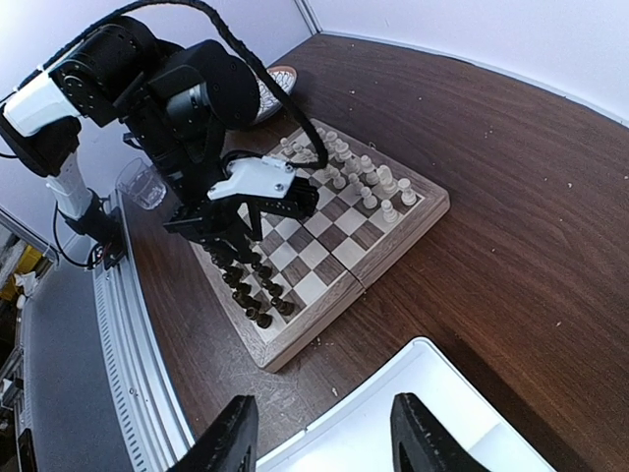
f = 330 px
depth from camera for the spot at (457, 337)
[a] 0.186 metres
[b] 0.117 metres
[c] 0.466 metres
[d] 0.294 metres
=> d
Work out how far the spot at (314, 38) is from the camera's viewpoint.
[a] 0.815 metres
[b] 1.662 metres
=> a
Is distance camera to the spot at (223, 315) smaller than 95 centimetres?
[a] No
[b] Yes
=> b
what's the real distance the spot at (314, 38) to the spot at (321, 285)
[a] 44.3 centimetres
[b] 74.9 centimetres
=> b
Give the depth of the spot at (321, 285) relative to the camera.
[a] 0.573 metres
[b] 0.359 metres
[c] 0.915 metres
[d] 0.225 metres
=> b
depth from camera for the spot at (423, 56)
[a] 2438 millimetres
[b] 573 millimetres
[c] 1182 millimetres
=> b
